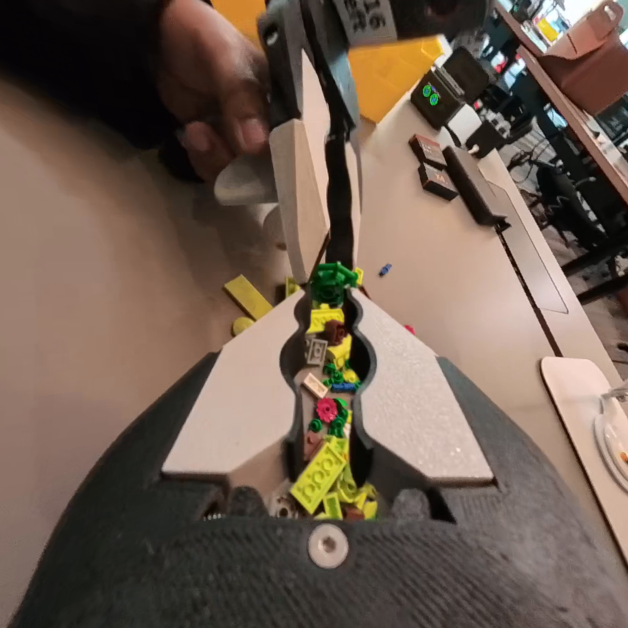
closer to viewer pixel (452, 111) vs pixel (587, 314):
Pixel (452, 111).
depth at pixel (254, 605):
0.044 m.
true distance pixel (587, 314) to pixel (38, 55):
3.457 m.
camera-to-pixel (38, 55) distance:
0.212 m.
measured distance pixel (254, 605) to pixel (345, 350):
0.183 m.
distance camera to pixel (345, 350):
0.223 m.
